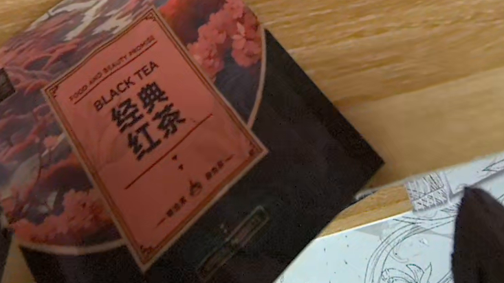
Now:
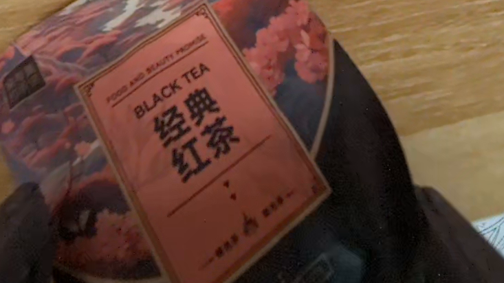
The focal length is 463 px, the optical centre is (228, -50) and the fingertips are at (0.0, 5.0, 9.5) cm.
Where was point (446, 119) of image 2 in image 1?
[413, 86]
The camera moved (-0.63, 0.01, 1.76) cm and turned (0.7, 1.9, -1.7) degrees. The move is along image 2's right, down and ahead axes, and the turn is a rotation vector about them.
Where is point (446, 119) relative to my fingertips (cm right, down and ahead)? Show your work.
Match in image 1: (413, 86)
Lens distortion: small
Without the rotation = (413, 86) rotated by (-0.7, -1.9, 1.7) degrees = (392, 96)
Disparity in x = 392 - 446 = -54 px
Pixels from centre = 392 - 228 = 164 px
Depth = (focal length · move right - pixels from centre · move ahead) / disparity = (463 · (-0.63) - 164 · 1.76) / (-54) = (-291.69 - 288.64) / (-54) = -580.33 / (-54) = 10.7 cm
Right of the camera ≈ 5.1 cm
Down from the camera ≈ 3.7 cm
From the fingertips = (right, down, depth) - fingertips = (5.1, 3.7, 10.7) - (0.0, 5.0, 9.5) = (5.1, -1.3, 1.2) cm
Between the fingers? no
